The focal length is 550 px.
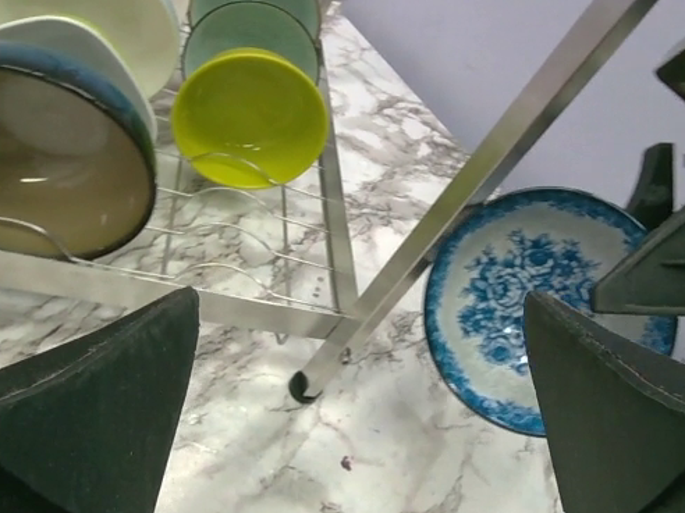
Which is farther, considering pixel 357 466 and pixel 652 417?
pixel 357 466

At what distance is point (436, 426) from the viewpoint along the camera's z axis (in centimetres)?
42.9

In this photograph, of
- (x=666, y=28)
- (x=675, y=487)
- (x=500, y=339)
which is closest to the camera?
(x=675, y=487)

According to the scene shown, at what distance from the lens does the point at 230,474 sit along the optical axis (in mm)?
335

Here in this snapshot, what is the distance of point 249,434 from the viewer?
356 millimetres

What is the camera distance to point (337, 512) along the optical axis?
0.350 meters

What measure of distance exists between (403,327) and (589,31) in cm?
32.0

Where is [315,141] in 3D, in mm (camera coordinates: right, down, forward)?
(-21, -90, 425)

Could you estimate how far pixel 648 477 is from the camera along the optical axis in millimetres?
78

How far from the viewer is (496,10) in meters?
0.712

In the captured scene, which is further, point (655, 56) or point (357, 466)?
point (655, 56)

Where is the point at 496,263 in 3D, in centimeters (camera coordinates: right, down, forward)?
(8.0, 0.4, 28.0)

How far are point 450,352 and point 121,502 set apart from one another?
19.9 centimetres

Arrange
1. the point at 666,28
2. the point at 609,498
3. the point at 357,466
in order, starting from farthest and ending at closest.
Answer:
the point at 666,28 > the point at 357,466 > the point at 609,498

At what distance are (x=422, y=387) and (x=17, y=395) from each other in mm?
393

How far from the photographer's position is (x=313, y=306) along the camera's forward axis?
0.446m

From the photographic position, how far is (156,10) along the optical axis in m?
0.372

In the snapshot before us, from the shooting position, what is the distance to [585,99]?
659 millimetres

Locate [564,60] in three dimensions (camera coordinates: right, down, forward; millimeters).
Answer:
(90, -80, 212)

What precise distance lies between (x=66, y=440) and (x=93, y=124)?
0.804 feet

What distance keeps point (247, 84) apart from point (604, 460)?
368 millimetres

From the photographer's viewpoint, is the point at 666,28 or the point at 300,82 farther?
the point at 666,28

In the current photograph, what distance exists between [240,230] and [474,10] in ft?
1.633
